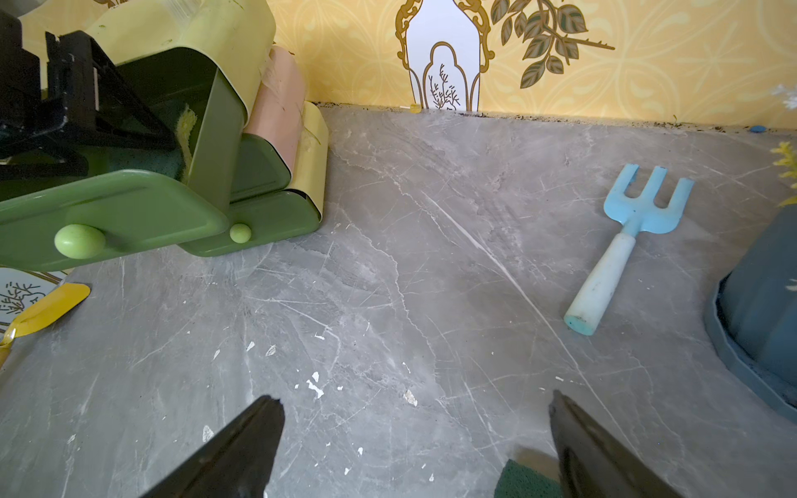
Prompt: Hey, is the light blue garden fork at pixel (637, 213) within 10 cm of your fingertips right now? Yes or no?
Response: no

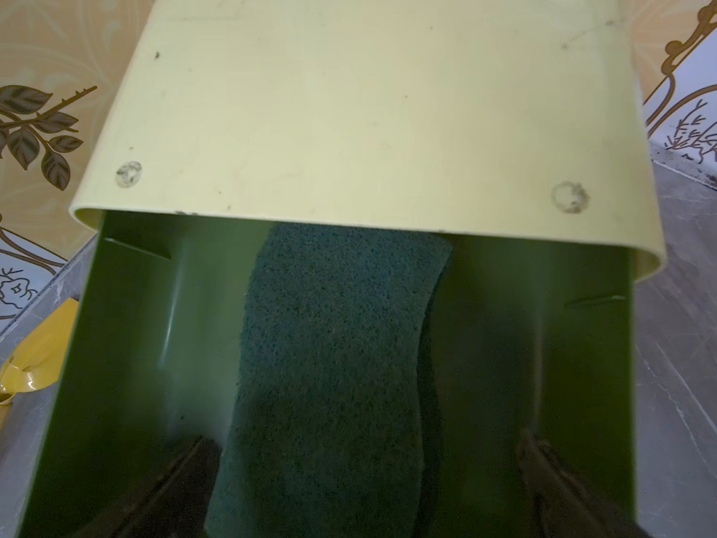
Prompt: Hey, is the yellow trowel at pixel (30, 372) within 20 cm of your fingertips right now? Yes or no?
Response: no

